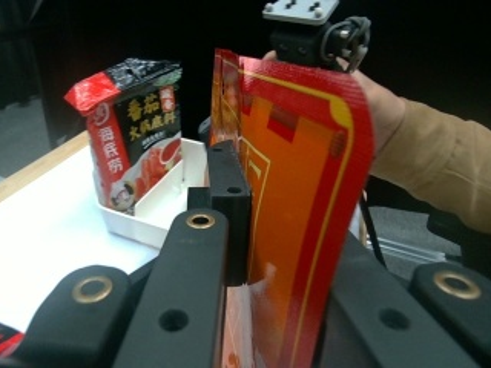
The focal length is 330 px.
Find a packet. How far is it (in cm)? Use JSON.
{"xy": [125, 98], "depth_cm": 38.5}
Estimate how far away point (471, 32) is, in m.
0.669
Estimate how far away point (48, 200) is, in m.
0.507
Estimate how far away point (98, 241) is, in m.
0.437
